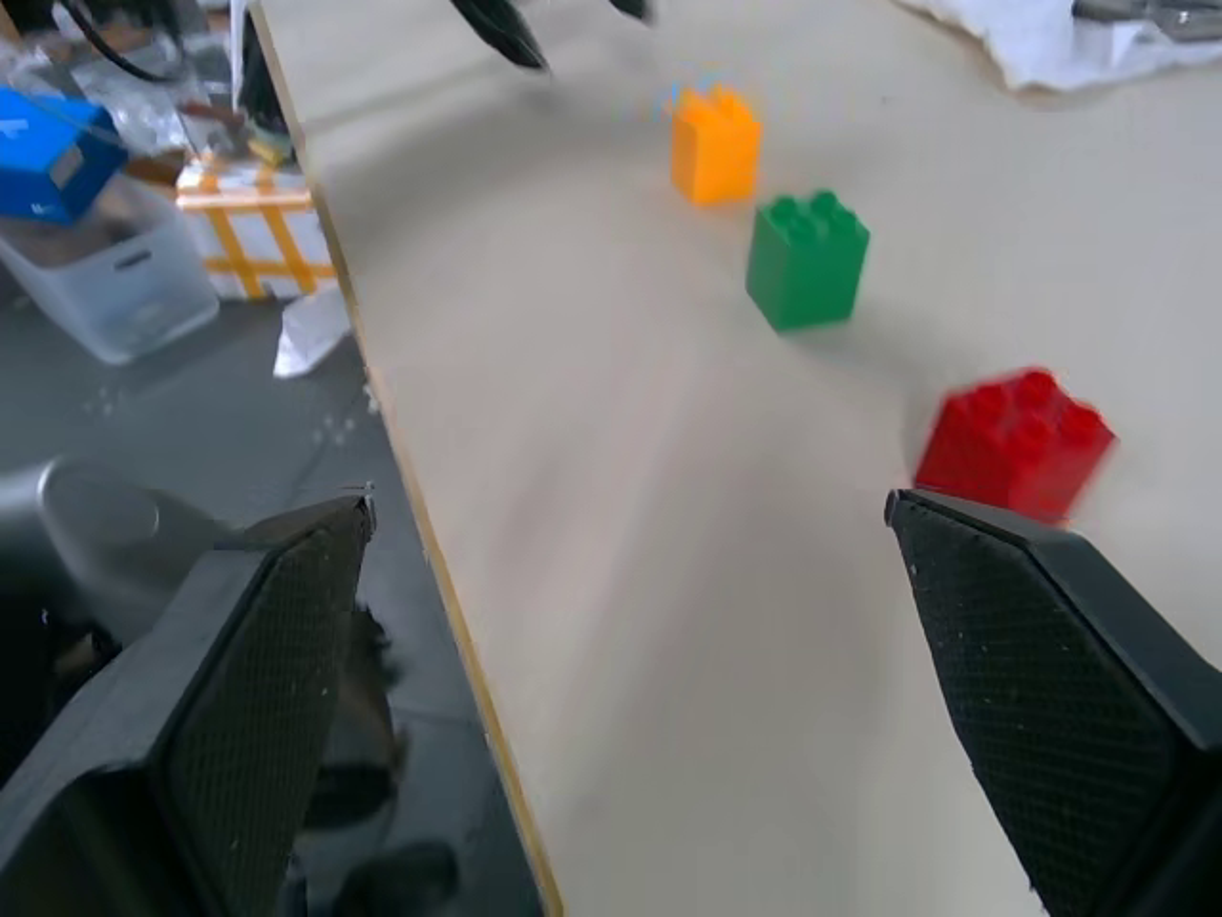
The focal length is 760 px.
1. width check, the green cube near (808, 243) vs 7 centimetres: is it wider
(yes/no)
No.
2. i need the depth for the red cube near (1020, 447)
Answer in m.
0.190 metres.
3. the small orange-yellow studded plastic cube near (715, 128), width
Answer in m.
0.039 metres.
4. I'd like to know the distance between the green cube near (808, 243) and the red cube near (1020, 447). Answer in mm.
107 millimetres.
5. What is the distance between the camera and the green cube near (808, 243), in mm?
262 millimetres.
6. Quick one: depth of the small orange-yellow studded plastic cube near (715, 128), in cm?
33.0 centimetres.
